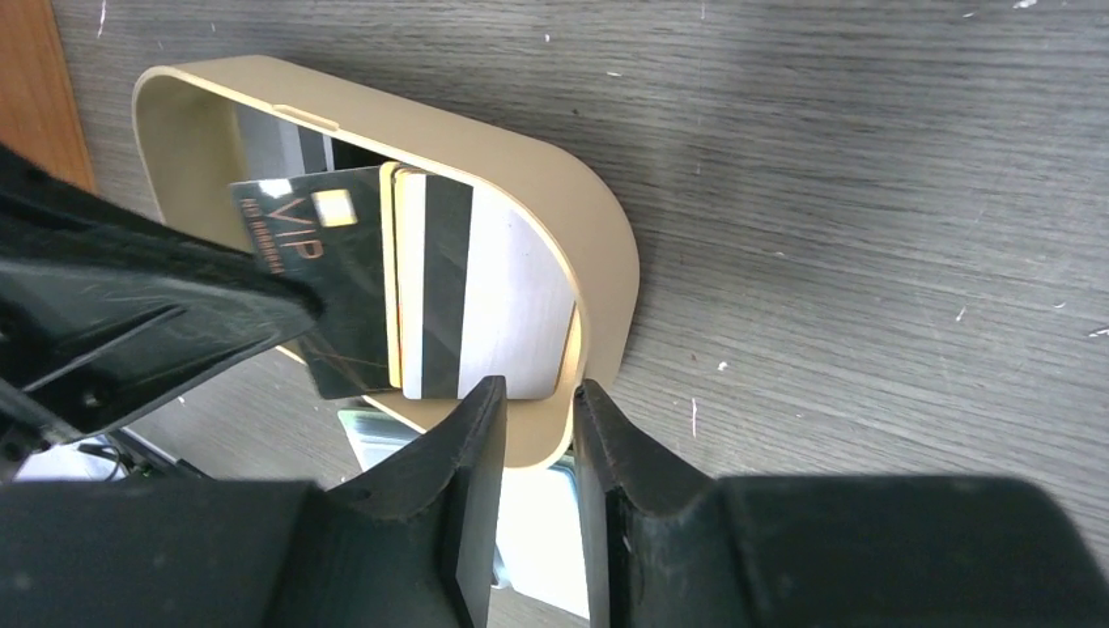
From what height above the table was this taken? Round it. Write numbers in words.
Six inches.
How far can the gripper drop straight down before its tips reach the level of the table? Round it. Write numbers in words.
Two inches.
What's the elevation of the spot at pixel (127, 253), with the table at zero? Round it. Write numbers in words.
Three inches.
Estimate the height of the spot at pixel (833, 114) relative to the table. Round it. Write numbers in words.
Zero inches.
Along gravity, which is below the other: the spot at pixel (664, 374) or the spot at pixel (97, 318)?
The spot at pixel (664, 374).
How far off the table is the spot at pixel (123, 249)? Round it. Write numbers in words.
Three inches.
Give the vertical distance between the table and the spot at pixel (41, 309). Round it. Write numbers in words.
Four inches.
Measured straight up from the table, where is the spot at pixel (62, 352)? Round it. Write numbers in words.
Four inches.
